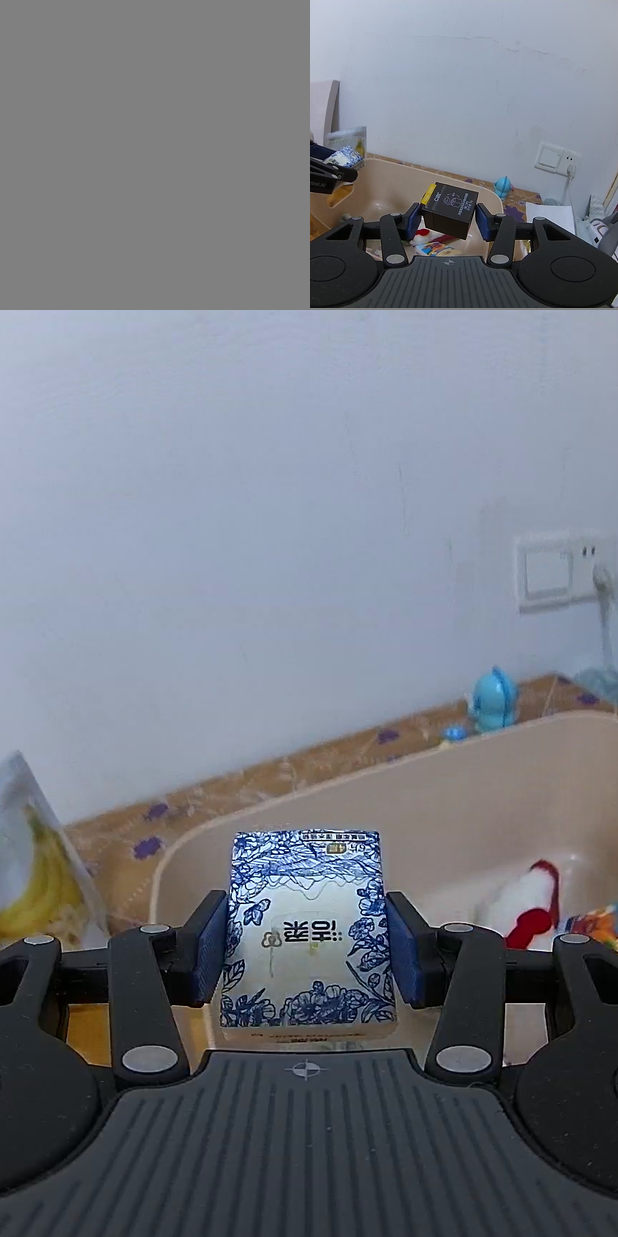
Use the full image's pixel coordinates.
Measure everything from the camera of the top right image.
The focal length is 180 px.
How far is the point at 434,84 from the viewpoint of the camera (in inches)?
20.56

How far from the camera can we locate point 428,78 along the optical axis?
1.700 ft

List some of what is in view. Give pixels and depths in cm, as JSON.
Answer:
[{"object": "beige bin", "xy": [384, 175], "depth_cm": 35.2}, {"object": "wall socket", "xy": [557, 159], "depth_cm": 54.2}, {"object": "carton", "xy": [345, 160], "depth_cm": 19.5}]

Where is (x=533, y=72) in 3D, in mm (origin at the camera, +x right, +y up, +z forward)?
(214, 248, 471)

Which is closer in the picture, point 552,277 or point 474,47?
point 552,277

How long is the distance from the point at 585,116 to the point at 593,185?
27.3 cm

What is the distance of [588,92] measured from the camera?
456 mm

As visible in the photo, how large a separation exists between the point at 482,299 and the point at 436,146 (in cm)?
56.6

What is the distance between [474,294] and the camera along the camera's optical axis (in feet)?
0.127

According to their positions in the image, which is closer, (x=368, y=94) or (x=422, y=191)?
(x=422, y=191)

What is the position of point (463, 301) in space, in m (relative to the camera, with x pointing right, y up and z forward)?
(0.001, -0.040, 0.036)

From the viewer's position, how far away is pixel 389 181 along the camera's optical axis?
1.165ft

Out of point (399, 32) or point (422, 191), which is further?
point (399, 32)

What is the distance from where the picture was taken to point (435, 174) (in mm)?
334

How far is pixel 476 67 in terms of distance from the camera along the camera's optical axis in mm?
490

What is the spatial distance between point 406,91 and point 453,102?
166mm

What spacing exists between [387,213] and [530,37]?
0.630 meters

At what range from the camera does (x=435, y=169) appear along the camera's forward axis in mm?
613
